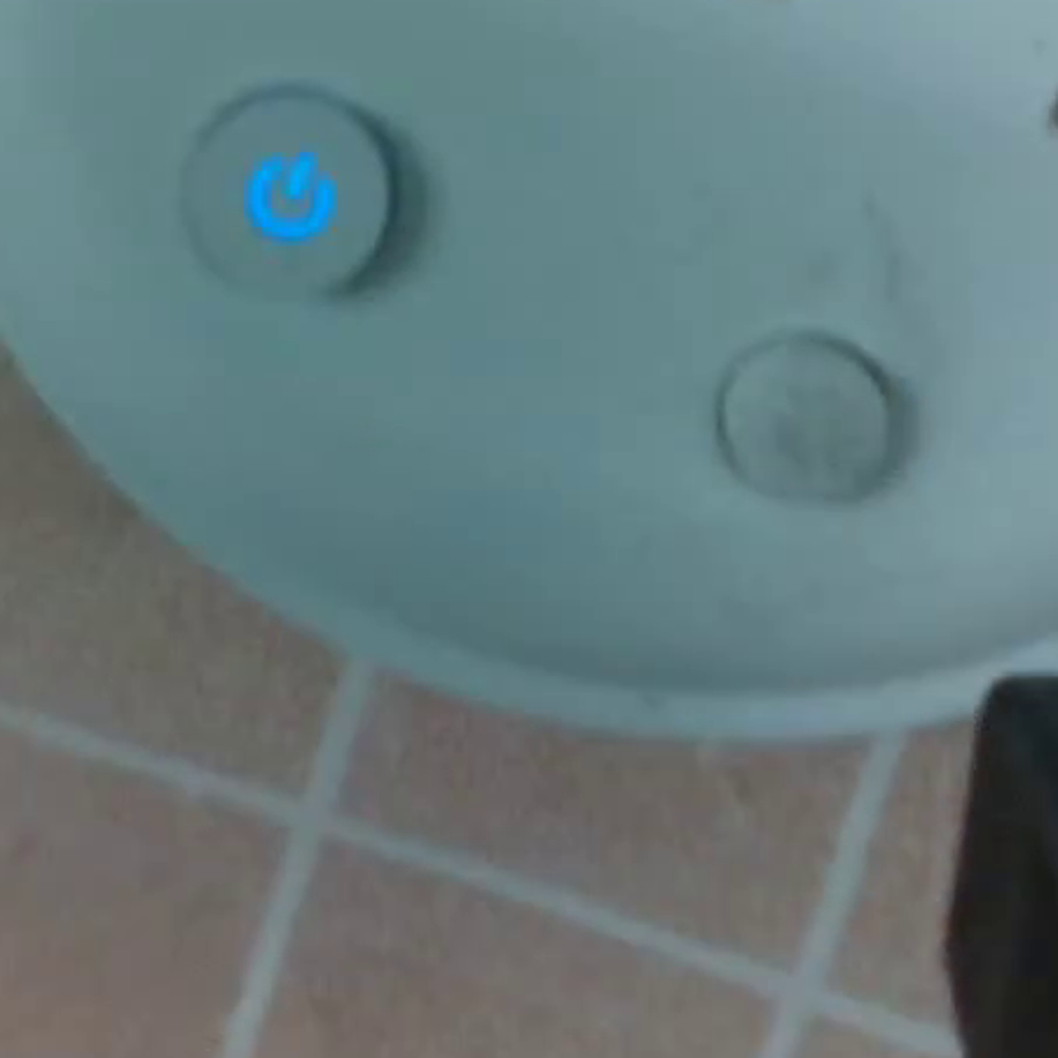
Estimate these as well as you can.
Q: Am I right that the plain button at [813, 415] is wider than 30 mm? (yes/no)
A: no
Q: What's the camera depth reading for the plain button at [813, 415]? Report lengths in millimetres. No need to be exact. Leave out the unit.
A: 163
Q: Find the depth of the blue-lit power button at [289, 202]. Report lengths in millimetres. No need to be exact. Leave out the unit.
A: 163
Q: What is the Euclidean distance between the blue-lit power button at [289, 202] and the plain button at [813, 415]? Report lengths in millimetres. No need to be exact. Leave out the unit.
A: 44
